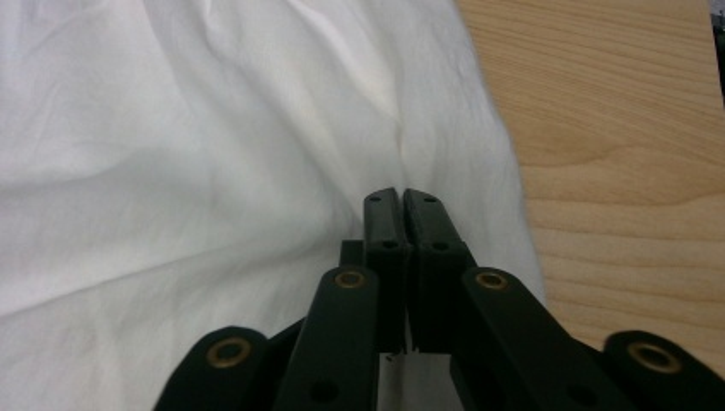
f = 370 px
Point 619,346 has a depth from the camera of 6 centimeters.
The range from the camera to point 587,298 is 11 centimeters.
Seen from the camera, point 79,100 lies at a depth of 14 centimeters.
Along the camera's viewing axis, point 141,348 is 10 centimeters out.
